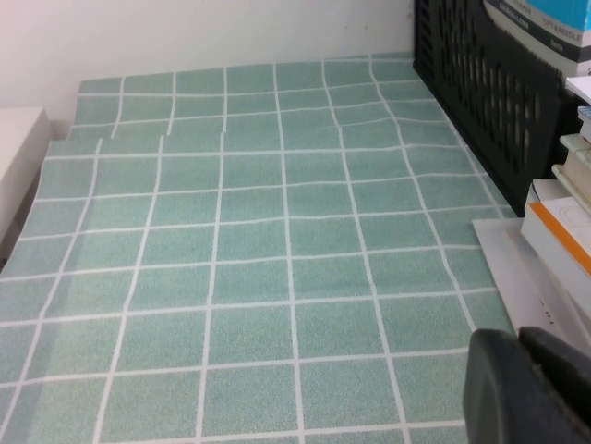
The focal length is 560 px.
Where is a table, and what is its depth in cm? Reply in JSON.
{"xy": [248, 277], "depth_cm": 35.3}
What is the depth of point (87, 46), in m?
0.543
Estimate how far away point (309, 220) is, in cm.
39.2
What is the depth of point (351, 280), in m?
0.348
